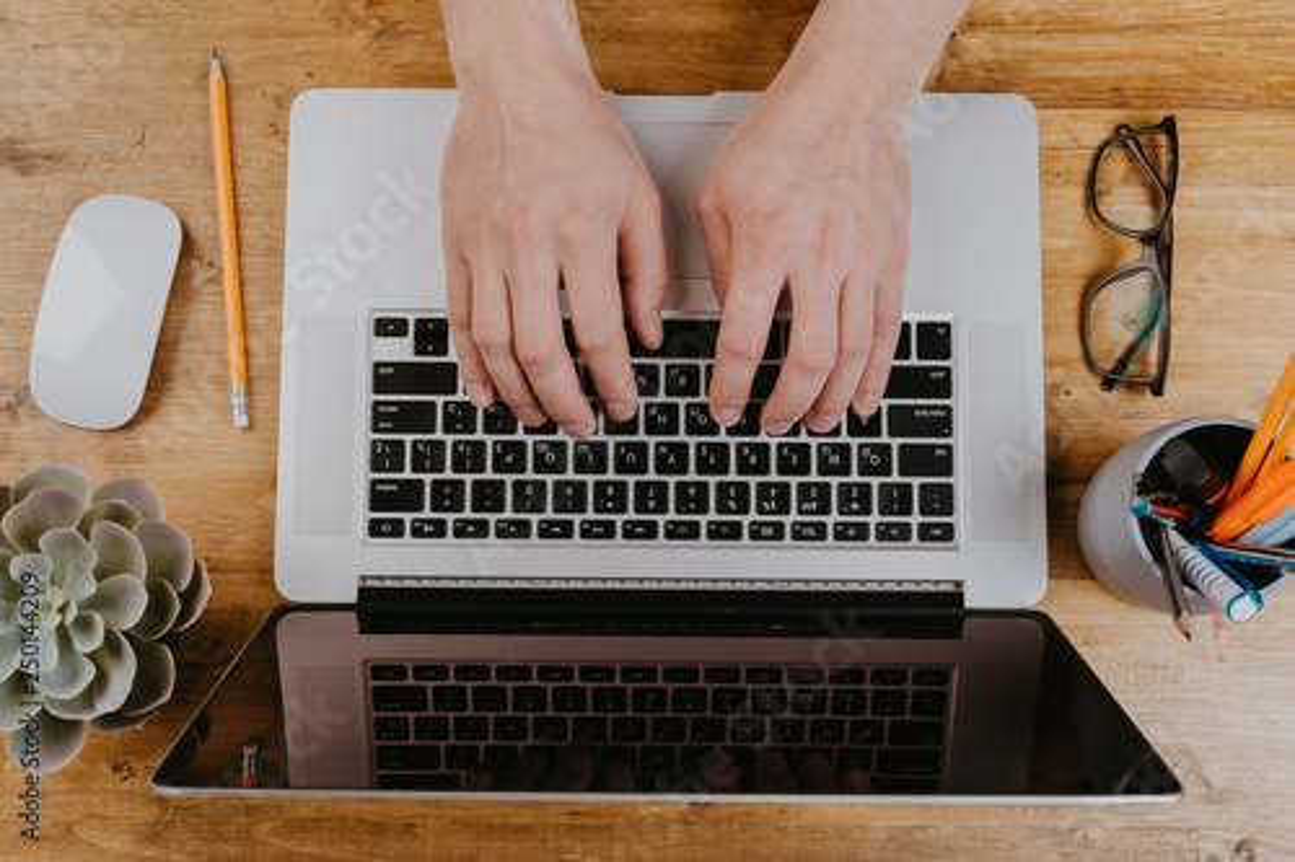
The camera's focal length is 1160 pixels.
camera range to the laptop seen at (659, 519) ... 52.7 cm
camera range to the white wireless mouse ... 54.7 cm
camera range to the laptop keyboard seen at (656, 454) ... 52.7 cm
